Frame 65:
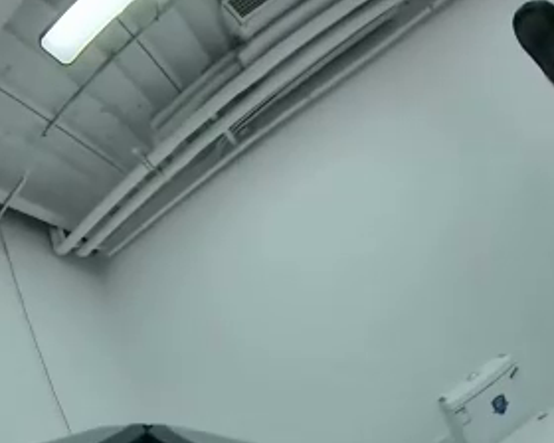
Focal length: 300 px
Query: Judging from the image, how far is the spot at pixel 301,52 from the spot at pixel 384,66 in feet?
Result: 2.2 feet
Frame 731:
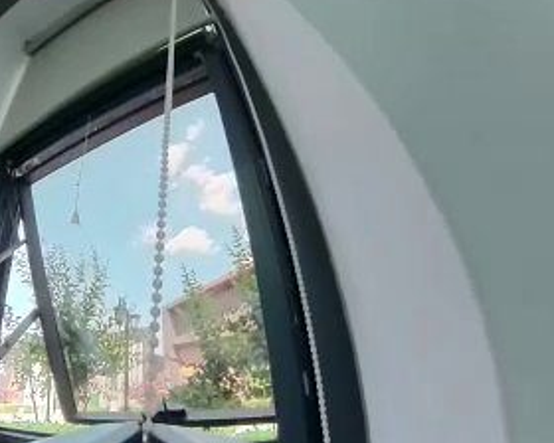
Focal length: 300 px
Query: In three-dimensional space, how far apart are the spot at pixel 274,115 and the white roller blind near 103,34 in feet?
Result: 2.3 feet
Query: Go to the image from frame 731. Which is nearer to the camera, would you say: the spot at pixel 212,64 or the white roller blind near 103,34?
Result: The spot at pixel 212,64
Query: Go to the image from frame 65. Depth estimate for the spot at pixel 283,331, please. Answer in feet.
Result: 5.4 feet
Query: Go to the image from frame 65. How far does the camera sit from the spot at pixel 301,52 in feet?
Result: 6.2 feet
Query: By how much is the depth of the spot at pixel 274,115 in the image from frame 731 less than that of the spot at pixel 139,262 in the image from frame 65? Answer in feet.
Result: 5.2 feet
